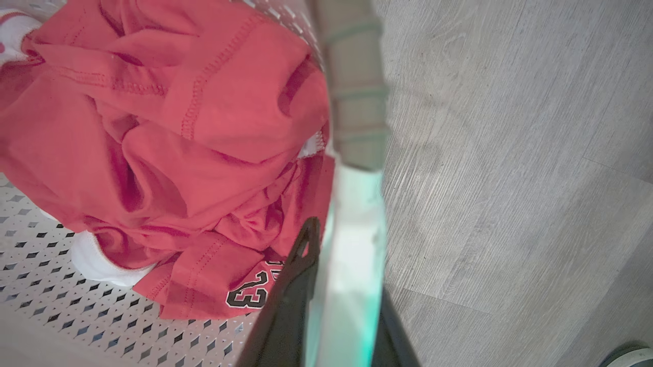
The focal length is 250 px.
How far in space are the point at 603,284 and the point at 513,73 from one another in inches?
15.33

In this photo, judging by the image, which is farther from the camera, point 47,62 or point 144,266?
point 144,266

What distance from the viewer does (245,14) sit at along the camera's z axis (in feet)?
0.382

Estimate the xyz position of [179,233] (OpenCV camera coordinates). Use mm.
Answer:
(-104, 38, 179)

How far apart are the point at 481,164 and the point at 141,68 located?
0.414 meters

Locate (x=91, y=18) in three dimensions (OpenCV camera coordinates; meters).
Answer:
(-0.126, -0.088, 0.129)

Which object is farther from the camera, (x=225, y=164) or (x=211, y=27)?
(x=225, y=164)

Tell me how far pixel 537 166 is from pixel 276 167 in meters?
0.417

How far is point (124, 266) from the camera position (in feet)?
0.603

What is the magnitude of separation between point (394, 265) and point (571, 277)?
0.296 meters

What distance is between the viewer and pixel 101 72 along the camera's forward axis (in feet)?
0.381

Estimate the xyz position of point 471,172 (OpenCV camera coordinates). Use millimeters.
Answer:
(221, -13, 376)

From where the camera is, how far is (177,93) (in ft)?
0.371

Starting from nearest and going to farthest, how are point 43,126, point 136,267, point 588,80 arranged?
1. point 43,126
2. point 136,267
3. point 588,80

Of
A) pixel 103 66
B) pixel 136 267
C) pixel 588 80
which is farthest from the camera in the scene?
pixel 588 80

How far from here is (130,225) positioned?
0.163 meters

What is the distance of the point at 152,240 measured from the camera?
17.9cm

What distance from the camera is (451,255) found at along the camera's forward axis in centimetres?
39.6

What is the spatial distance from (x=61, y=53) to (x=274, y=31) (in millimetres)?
110

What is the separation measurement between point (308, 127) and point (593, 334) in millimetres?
639

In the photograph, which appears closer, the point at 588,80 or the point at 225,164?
the point at 225,164

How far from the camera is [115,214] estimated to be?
156mm

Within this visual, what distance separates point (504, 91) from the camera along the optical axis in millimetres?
356
